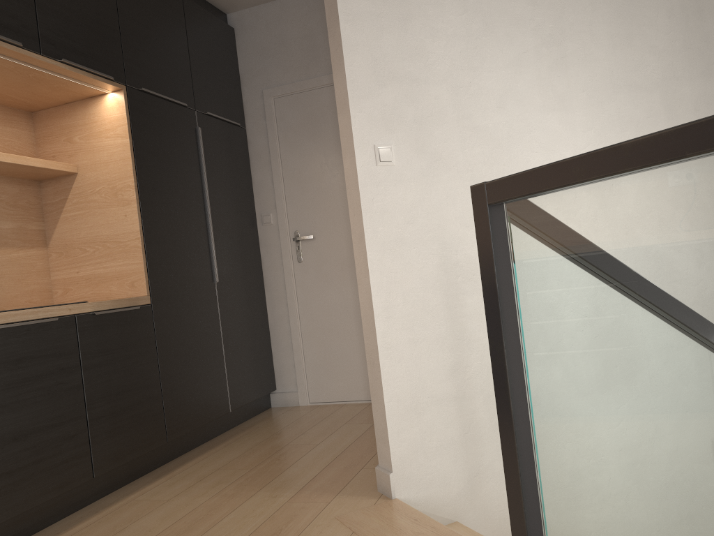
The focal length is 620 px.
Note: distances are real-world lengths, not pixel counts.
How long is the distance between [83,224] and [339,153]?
1.62 m

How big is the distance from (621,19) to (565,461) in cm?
247

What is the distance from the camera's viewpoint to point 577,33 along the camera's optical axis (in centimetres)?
280

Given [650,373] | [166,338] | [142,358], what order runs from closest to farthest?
[650,373], [142,358], [166,338]

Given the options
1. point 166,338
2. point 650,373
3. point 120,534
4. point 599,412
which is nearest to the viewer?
point 650,373

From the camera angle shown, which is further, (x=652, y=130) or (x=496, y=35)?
(x=652, y=130)

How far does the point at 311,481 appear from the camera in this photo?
2.58 m

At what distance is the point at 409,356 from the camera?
7.65ft

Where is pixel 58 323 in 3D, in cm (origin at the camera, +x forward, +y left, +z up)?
(251, 121, -22)

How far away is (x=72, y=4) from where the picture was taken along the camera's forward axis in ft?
9.14

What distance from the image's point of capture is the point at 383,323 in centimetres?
229

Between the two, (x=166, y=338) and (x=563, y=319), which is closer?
(x=563, y=319)

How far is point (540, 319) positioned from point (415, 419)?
3.91ft

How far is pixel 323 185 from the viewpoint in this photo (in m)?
4.04

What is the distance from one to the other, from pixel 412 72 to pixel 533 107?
1.98ft

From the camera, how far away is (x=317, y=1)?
4.01 meters

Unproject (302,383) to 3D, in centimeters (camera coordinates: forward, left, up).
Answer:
(413, 37, -77)

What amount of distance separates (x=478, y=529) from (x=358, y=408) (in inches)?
59.4

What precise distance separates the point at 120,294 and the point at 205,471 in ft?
3.18

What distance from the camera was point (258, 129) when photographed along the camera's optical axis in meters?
4.18

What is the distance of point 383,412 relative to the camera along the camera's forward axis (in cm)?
229

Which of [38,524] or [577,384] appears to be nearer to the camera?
[577,384]

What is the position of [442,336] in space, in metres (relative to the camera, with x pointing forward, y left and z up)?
(2.40, -0.33, -0.26)
